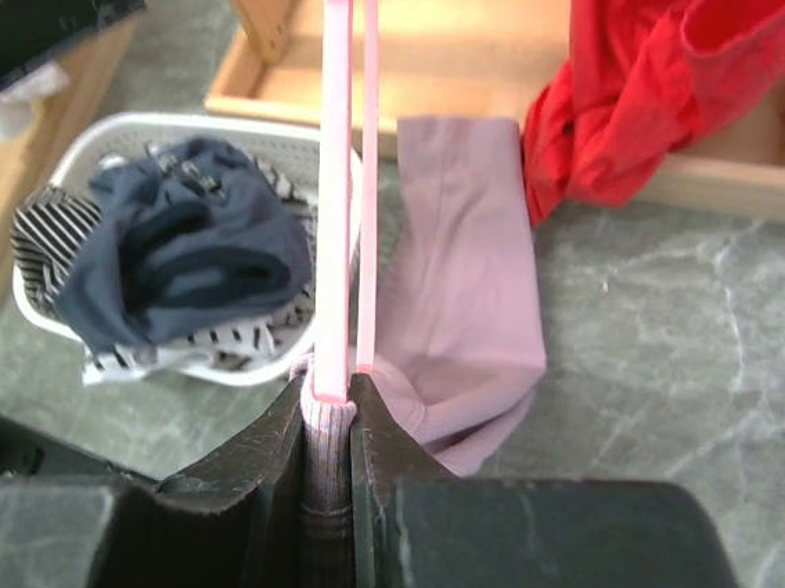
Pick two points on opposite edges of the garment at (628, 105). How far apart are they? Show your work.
True size ≈ 16.8 cm
Edge pixels: (532, 105), (752, 105)
Apparent size = 752 − 532 = 220 px
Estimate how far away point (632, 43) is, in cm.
37.1
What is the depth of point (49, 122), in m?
0.67
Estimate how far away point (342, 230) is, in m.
0.12
